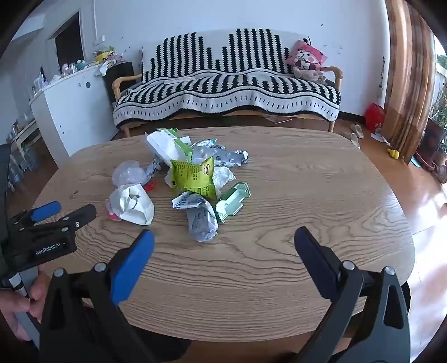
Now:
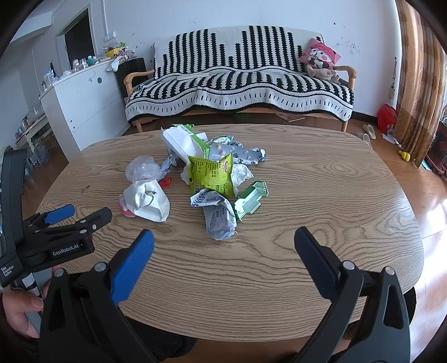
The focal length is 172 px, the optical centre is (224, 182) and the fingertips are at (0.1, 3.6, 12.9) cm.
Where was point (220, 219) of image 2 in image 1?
[202, 221]
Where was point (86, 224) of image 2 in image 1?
[69, 221]
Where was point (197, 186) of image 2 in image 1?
[179, 189]
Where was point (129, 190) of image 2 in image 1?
[114, 194]
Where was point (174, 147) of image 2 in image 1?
[158, 151]
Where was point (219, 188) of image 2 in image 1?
[201, 191]
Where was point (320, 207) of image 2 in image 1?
[303, 207]
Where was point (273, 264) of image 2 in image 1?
[257, 265]
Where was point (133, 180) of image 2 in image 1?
[118, 185]
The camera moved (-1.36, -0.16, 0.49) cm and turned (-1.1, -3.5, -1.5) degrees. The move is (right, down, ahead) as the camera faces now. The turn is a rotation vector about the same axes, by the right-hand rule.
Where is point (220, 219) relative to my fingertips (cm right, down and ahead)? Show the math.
Same point in image 1: (202, 221)
Lens distortion: small
With the camera's turn undone = (202, 221) rotated by (1.1, 3.5, 1.5) degrees = (212, 217)
Disparity in x = 212 - 220 = -8 px, too small to triangulate
Depth by eye ~ 23.9 cm
Right of the camera = (x - centre x) * depth / focal length = (220 - 224) * 23.9 / 172 = -0.6 cm
Down from the camera = (y - centre y) * depth / focal length = (219 - 182) * 23.9 / 172 = 5.1 cm
From the fingertips = (right, down, depth) - fingertips = (-0.6, 5.1, 23.9) - (0.1, 3.6, 12.9) = (-0.7, 1.5, 11.0) cm
Between the fingers? no
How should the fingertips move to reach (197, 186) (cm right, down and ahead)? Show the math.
Same point in image 1: (179, 189)
Lens distortion: small
With the camera's turn undone = (179, 189) rotated by (1.1, 3.5, 1.5) degrees = (190, 185)
Disparity in x = 190 - 197 = -7 px, too small to triangulate
Depth by eye ~ 30.1 cm
Right of the camera = (x - centre x) * depth / focal length = (197 - 224) * 30.1 / 172 = -4.7 cm
Down from the camera = (y - centre y) * depth / focal length = (186 - 182) * 30.1 / 172 = 0.7 cm
From the fingertips = (right, down, depth) - fingertips = (-4.7, 0.7, 30.1) - (0.1, 3.6, 12.9) = (-4.8, -2.9, 17.2) cm
Between the fingers? no
